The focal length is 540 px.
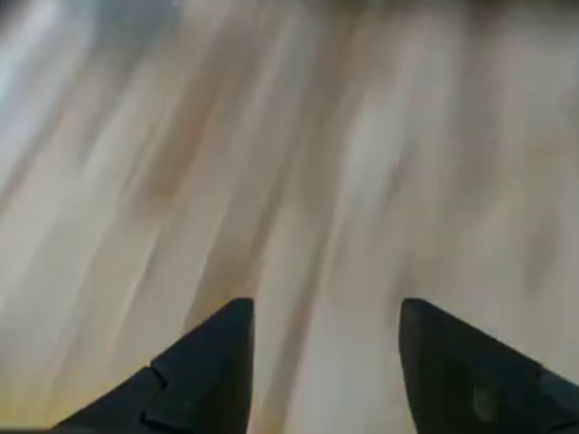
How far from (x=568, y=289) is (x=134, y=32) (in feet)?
1.484

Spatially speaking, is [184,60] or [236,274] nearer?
[236,274]

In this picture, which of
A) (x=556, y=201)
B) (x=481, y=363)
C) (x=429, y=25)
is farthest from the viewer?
(x=429, y=25)

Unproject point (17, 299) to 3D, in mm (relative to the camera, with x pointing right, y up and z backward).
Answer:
(-196, -60, -384)

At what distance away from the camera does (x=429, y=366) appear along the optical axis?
88 mm

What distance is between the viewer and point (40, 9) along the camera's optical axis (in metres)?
0.560

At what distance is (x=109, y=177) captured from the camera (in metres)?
0.444

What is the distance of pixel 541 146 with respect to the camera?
1.522ft

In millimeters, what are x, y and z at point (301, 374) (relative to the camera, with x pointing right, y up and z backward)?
(8, -105, -358)

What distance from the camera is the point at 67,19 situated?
0.552m

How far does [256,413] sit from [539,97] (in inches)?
14.74

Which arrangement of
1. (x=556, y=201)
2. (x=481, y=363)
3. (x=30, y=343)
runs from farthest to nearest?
(x=556, y=201) > (x=30, y=343) > (x=481, y=363)

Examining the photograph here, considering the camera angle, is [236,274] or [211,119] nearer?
[236,274]

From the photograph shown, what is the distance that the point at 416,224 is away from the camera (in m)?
0.421

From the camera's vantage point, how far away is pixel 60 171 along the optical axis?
448mm

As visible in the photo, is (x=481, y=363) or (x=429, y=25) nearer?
(x=481, y=363)

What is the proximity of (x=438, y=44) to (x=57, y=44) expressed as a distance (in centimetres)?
37.2

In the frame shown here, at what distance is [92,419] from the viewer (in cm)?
6.0

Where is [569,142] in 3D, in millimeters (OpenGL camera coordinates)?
(241, 64, -465)

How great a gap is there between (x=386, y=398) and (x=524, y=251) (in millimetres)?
159

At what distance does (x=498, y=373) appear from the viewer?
7.3 centimetres

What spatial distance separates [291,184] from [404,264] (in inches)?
4.40
